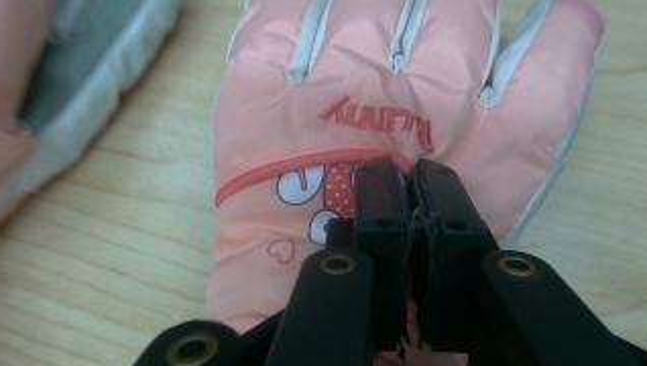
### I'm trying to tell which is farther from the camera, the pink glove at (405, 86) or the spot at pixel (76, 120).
spot at pixel (76, 120)

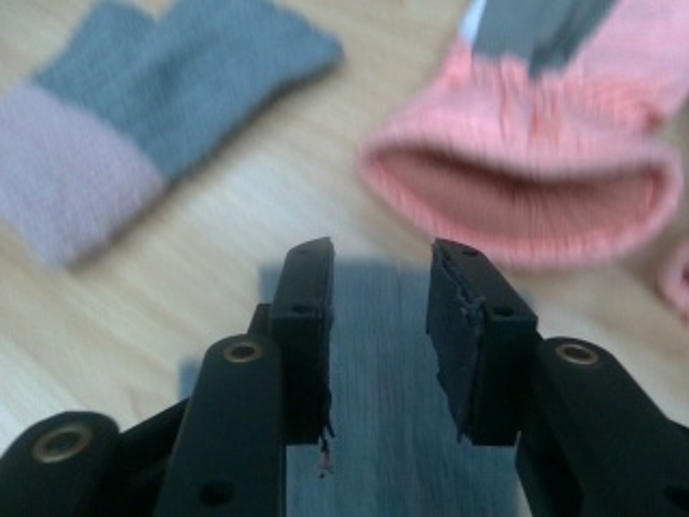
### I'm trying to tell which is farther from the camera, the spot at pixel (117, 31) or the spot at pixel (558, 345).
spot at pixel (117, 31)

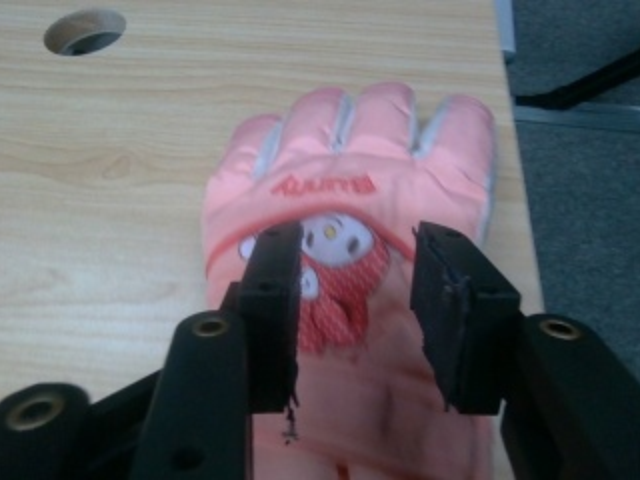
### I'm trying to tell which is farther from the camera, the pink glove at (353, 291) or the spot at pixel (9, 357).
spot at pixel (9, 357)

